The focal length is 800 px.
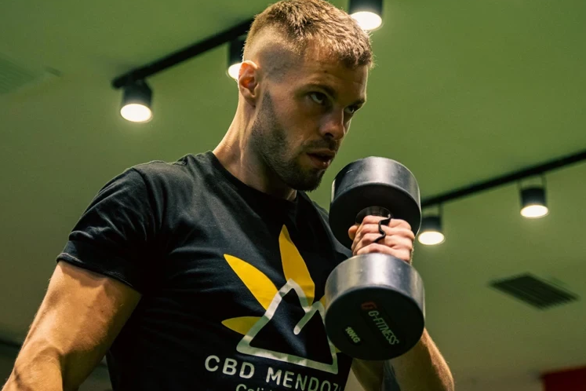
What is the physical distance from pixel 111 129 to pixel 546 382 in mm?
6070

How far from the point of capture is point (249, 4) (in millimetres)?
3301

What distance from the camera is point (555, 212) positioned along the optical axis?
5.02 metres

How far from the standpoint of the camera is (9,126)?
4.26 metres

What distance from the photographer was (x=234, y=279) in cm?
131

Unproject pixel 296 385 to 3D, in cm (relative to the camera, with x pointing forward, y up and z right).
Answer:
(131, -31, 1)

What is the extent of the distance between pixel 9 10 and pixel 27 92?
0.62 meters

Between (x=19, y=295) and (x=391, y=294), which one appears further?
(x=19, y=295)

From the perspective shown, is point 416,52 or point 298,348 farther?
point 416,52

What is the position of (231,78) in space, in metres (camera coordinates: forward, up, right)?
(3.75, 0.54, -0.29)

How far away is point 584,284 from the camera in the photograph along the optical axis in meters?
6.20

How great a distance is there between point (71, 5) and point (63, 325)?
2.46 metres

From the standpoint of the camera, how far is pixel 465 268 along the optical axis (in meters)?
5.99

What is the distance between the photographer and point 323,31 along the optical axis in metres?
1.47

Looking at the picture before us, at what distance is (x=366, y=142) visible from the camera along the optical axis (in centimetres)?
431

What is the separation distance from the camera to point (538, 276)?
19.8 feet

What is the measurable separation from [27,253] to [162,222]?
16.2ft

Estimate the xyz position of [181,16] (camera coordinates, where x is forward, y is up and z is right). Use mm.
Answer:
(3385, 750, -468)

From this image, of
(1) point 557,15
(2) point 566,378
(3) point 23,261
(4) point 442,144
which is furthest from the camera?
(2) point 566,378

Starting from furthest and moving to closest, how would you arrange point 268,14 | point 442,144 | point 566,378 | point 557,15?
point 566,378 > point 442,144 > point 557,15 > point 268,14

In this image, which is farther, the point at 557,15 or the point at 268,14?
the point at 557,15

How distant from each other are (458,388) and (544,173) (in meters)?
5.25

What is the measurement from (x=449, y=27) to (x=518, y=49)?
0.35 m
